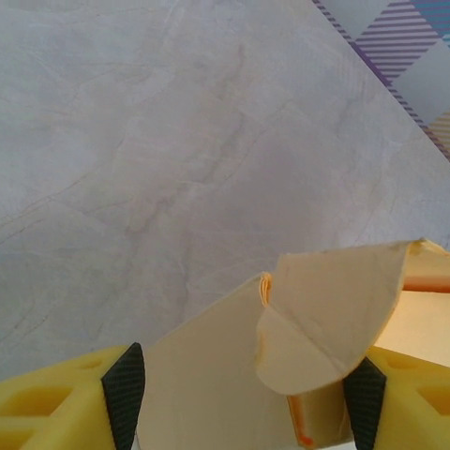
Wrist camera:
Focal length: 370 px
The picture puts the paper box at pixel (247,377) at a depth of 0.11 meters.
